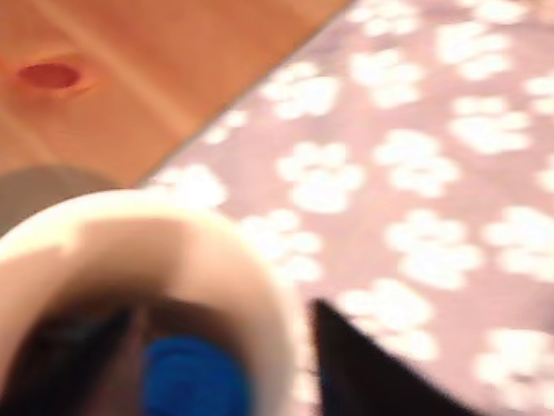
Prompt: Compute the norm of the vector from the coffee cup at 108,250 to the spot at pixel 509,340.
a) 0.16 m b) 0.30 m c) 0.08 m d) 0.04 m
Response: a

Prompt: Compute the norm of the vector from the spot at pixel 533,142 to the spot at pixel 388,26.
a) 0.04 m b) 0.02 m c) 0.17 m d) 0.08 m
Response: d

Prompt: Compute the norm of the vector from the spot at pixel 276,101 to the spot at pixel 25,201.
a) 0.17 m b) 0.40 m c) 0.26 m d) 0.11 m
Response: d

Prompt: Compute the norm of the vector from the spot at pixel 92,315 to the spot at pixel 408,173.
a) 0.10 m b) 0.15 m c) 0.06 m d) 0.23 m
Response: b

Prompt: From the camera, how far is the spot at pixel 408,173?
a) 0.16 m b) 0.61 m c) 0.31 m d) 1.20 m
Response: c

